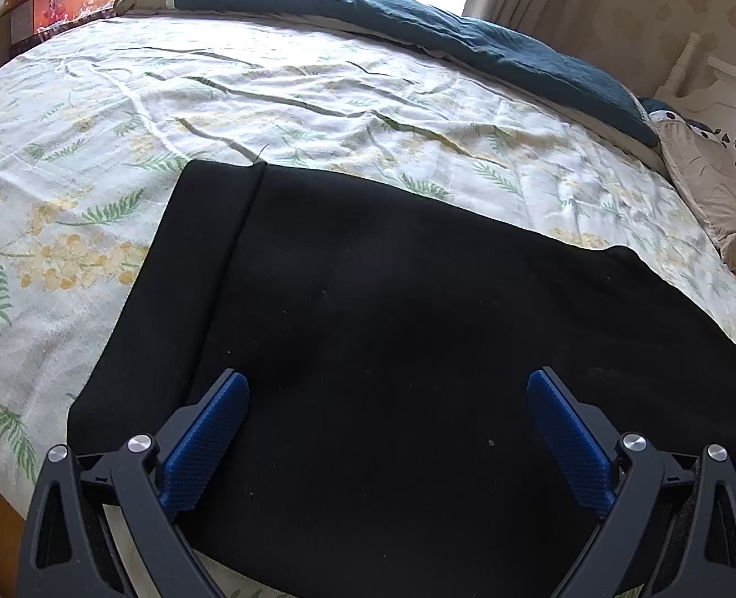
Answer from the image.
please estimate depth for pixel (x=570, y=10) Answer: 88.6 centimetres
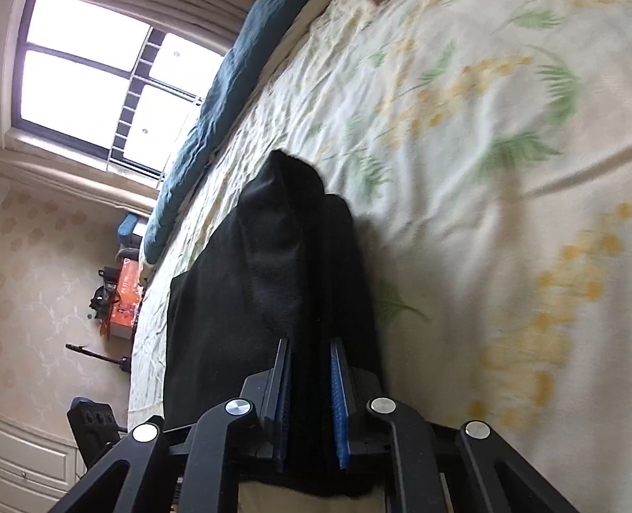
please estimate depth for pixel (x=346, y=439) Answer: 7.0 centimetres
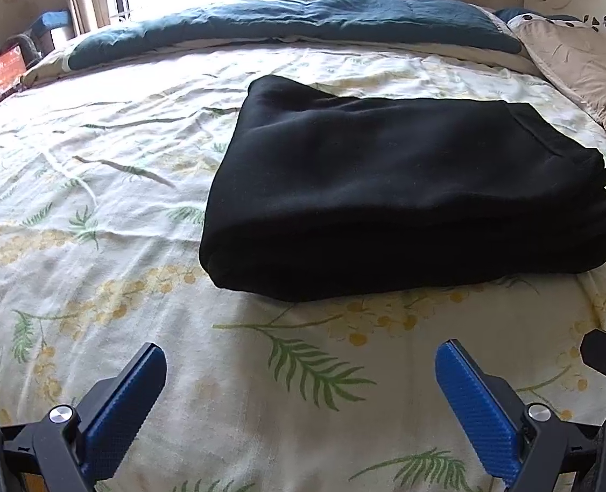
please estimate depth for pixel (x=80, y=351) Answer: 16.0 centimetres
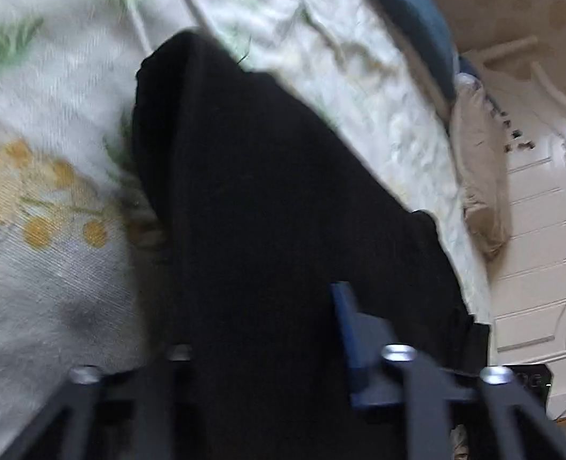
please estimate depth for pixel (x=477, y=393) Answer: 6.6 centimetres
